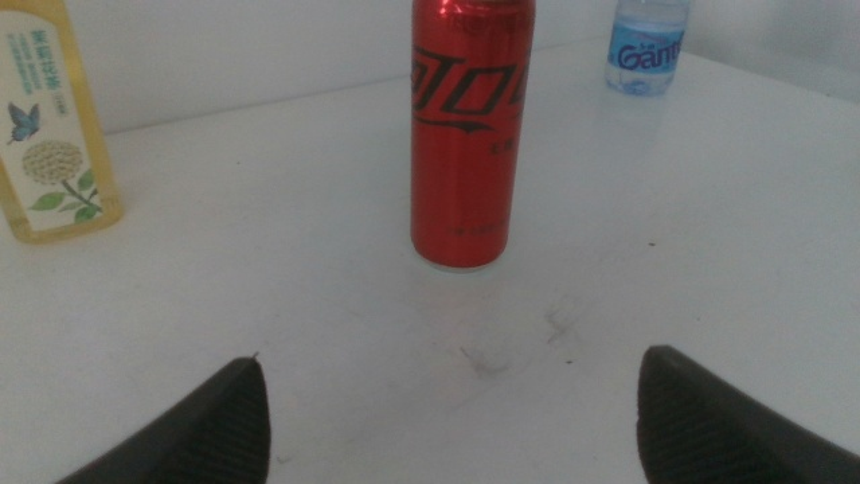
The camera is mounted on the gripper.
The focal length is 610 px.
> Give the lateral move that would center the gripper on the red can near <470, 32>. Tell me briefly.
0.5 inches right to line up with the red can near <470, 32>.
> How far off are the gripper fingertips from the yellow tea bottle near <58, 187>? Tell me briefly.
Distance is 12.4 inches.
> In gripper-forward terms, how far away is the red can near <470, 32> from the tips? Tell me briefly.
Roughly 6.8 inches ahead of the tips.
